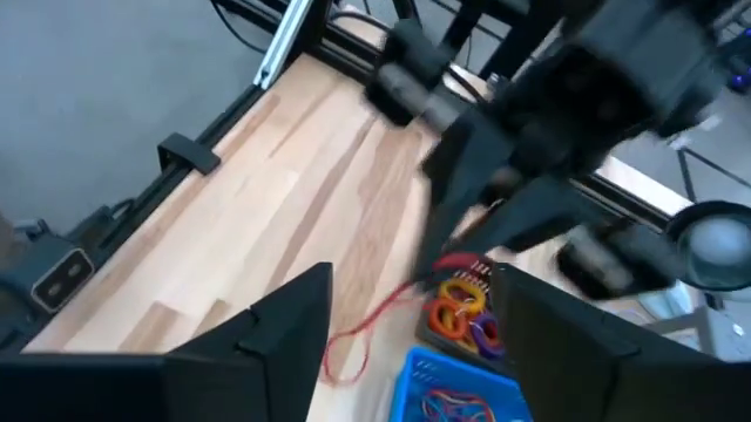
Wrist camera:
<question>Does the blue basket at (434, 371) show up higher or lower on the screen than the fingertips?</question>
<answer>lower</answer>
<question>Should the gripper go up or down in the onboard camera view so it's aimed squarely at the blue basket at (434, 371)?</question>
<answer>down</answer>
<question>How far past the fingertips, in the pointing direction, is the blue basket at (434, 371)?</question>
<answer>around 17.9 cm</answer>
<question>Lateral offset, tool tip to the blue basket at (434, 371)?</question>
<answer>right by 4.3 cm</answer>
